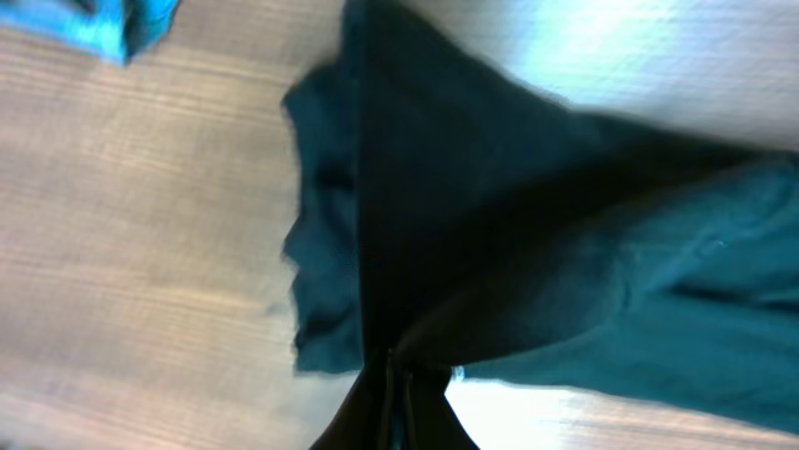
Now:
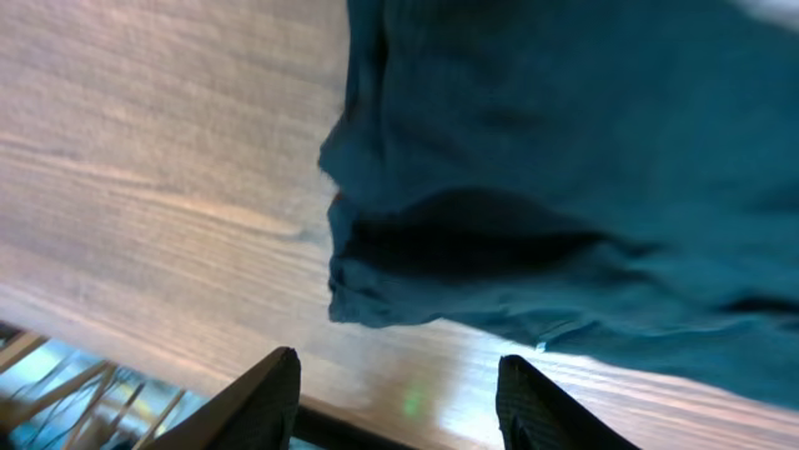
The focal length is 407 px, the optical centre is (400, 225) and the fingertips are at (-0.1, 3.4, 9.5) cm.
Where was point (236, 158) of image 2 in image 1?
[218, 250]
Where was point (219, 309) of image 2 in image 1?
[196, 386]
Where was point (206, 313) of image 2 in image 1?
[184, 391]
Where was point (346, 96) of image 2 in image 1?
[300, 205]
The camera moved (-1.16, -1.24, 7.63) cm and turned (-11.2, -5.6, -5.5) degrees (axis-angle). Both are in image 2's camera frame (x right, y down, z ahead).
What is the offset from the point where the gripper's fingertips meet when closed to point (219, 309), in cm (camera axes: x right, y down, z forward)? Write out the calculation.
Same point in image 1: (196, 386)
Lens distortion: small
With the camera's turn undone = (196, 386) rotated by (11.2, 5.6, 5.5) degrees = (243, 279)
Parallax in y = 279 - 309 = -30 px
Pixels from centre = 279 - 225 = 54 px
Depth = (focal length * move down - pixels from centre * move ahead) / parallax = (407 * (-1.24) - 54 * 7.63) / (-30) = (-504.68 - 412.02) / (-30) = -916.7 / (-30) = 30.6 cm
Right of the camera ≈ -13.8 cm
Down from the camera ≈ 6.3 cm
From the fingertips = (right, down, depth) - fingertips = (-13.8, 6.3, 30.6) - (-0.1, 3.4, 9.5) = (-13.7, 2.9, 21.1) cm
Would closing now pinch that exact spot? no
